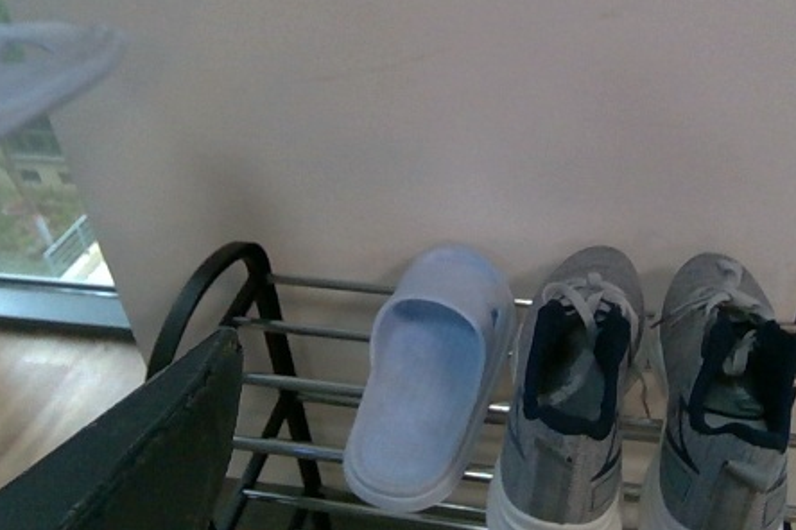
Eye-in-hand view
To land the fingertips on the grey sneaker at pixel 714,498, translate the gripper 119 mm right, 268 mm down and 177 mm forward.
